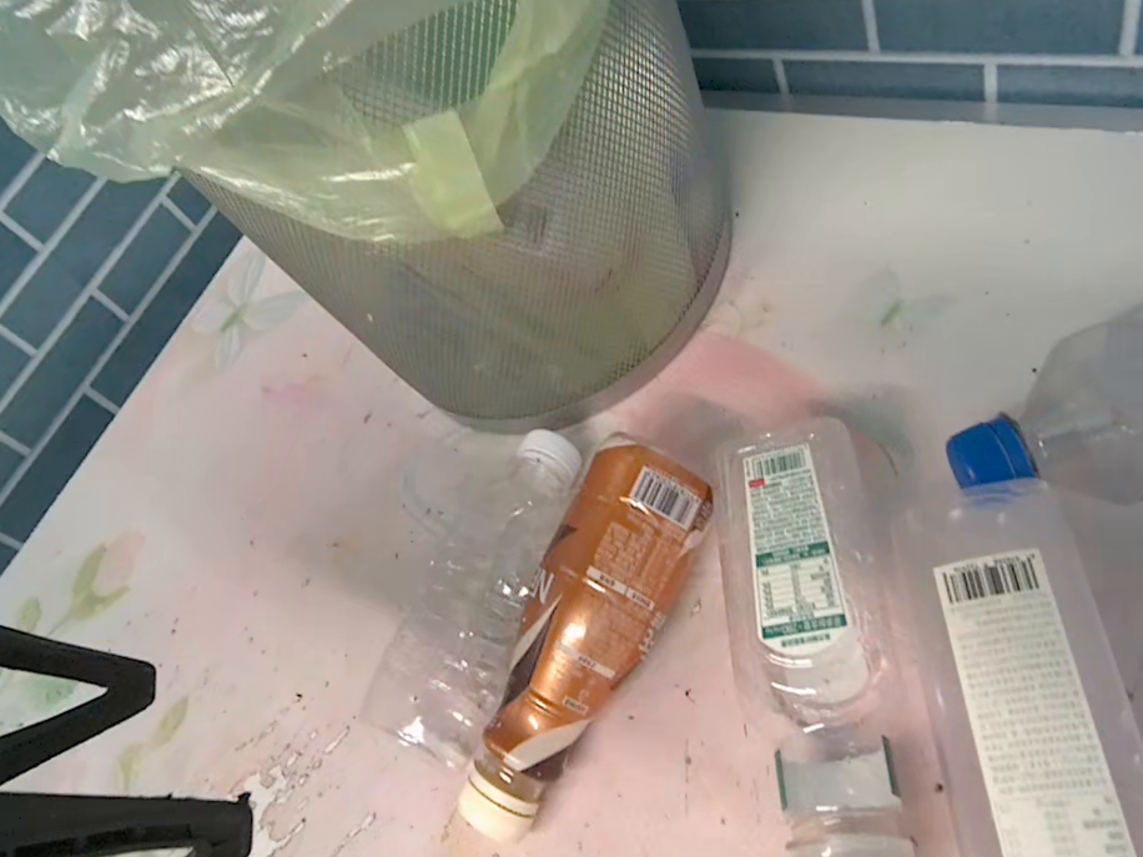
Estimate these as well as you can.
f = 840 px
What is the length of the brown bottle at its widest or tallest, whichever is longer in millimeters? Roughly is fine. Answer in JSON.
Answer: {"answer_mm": 169}
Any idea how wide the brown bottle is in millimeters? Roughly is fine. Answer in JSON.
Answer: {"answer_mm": 47}
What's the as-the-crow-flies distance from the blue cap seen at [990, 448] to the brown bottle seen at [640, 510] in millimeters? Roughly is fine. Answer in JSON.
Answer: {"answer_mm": 134}
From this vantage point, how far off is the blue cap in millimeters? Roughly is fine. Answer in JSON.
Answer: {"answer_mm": 318}
